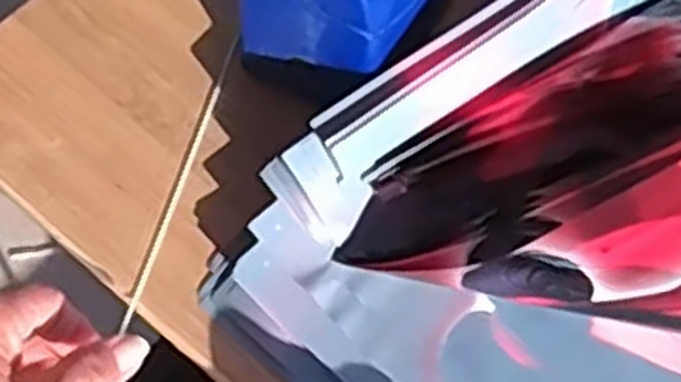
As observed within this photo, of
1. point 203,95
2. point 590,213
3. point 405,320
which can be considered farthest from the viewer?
point 203,95

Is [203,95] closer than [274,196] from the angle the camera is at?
No

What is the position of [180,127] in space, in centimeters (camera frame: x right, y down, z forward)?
(-7.3, -2.9, 46.4)

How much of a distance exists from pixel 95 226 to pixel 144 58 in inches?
3.54

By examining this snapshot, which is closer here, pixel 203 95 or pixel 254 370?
pixel 254 370

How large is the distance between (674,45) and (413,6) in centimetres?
11.9

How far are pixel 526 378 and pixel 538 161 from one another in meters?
0.094

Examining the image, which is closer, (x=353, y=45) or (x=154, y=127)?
(x=353, y=45)

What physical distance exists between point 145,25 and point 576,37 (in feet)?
0.672

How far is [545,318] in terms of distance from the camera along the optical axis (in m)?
0.429

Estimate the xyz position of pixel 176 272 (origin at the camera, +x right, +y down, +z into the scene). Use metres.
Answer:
(-0.071, 0.035, 0.433)

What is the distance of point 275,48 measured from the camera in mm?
449

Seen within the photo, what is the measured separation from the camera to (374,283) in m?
0.431

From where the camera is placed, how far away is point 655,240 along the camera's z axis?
15.18 inches

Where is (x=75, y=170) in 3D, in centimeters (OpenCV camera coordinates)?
(-11.8, -0.9, 45.2)

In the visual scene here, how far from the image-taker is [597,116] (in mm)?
452

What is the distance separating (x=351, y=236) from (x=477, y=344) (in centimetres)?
7.1

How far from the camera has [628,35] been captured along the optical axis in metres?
0.449

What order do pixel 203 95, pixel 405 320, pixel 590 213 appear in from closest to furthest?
pixel 590 213
pixel 405 320
pixel 203 95

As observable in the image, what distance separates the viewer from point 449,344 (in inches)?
16.63

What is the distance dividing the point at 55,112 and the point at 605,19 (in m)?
0.255

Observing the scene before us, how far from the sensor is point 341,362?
41.2cm

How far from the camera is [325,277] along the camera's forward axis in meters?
0.427
